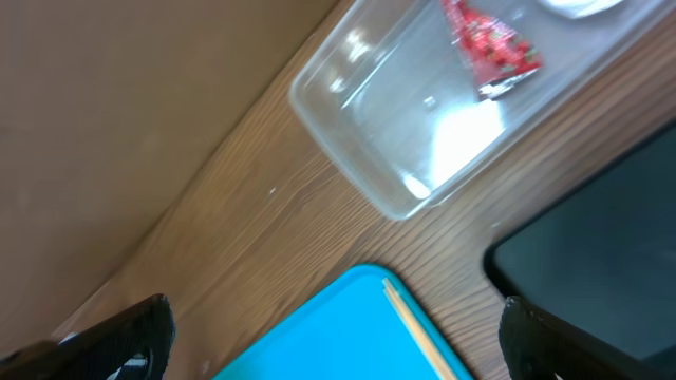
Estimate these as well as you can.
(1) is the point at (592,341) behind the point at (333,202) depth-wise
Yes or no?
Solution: no
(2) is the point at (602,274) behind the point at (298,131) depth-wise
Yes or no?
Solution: no
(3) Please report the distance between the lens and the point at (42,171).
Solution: 39 centimetres
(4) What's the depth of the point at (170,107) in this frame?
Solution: 42 centimetres
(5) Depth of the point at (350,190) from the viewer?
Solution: 45 centimetres
